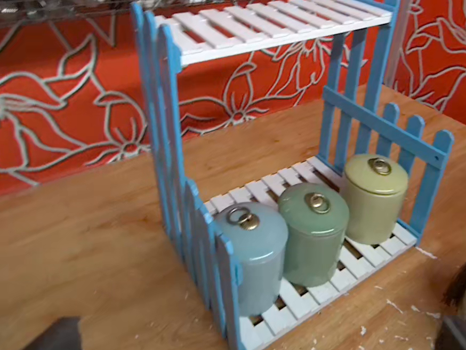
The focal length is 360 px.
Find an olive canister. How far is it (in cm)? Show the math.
Location: (373, 192)
Endpoints: (367, 243), (378, 156)
Apparent size = sqrt((378 - 367)**2 + (243 - 156)**2) = 88 px
Actual size ~ 10.8 cm
Depth = focal length * actual size / apparent size = 360 * 10.8 / 88 = 44.2 cm
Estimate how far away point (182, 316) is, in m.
0.401
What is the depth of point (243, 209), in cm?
37.8
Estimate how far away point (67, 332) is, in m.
0.090
